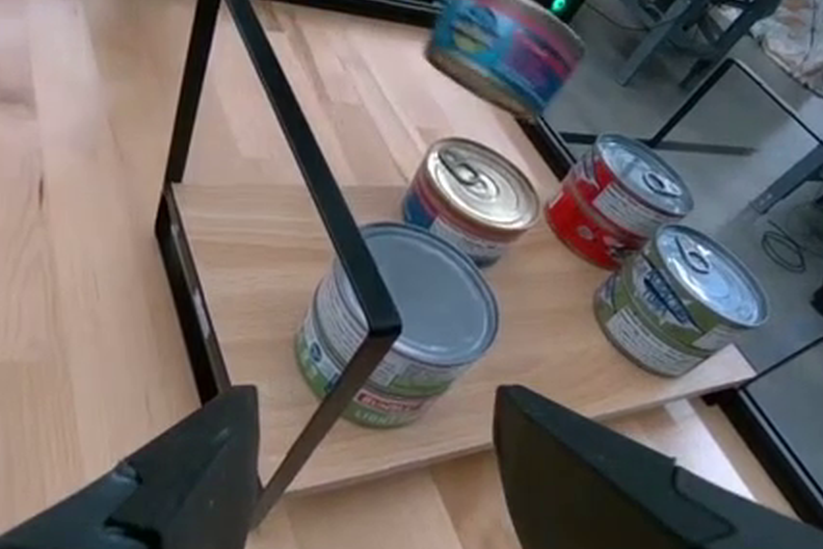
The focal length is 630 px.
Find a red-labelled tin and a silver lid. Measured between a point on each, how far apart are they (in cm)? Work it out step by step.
Red-labelled tin: pixel (625, 195), depth ≈ 43.8 cm
Silver lid: pixel (710, 272), depth ≈ 40.9 cm
Gap in the image plane ≈ 7.0 cm
Depth gap = 43.8 − 40.9 = 2.9 cm
Total distance = √(gap in the image plane² + depth gap²) = √(7.0² + 2.9²) = 7.6 cm
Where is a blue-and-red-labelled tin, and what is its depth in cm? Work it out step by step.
Pixel: (505, 49)
Opposite edges: (441, 8), (562, 84)
Span in the image = √((562 − 441)² + (84 − 8)²) = 143 px
True span ≈ 7.9 cm
Depth = focal length × true span ÷ span in the image = 630 × 7.9 ÷ 143 = 34.8 cm
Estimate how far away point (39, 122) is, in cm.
42.8
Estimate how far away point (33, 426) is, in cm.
30.3
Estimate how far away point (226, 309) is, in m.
0.333
